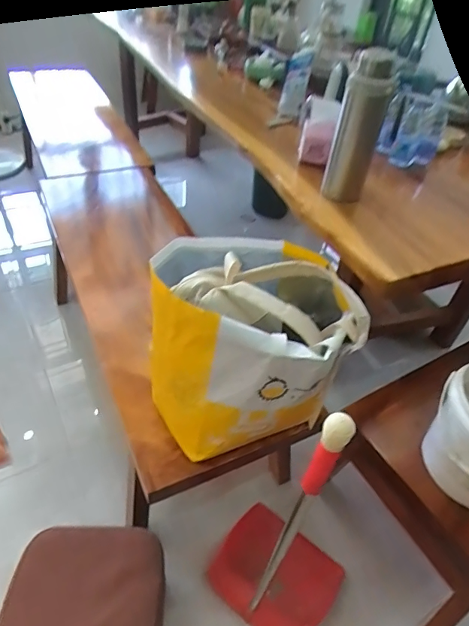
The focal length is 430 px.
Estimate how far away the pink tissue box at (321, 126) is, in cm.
109.1
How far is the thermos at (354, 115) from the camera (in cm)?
88.0
